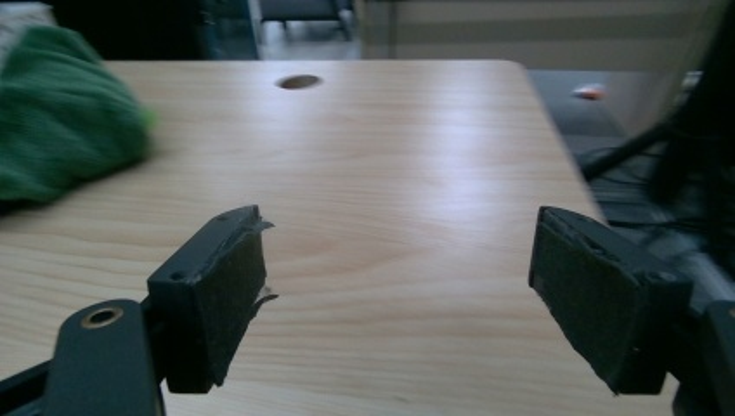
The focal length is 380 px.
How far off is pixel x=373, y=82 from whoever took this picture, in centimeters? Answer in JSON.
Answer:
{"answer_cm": 42.1}
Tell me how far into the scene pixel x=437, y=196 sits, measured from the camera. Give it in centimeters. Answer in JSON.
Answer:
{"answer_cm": 23.9}
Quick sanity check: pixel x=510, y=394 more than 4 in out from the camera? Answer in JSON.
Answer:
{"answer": true}
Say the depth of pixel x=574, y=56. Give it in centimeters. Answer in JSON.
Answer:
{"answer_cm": 129.3}
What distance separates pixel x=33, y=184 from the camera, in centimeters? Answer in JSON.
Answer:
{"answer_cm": 24.0}
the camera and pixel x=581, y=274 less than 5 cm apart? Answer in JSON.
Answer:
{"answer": false}
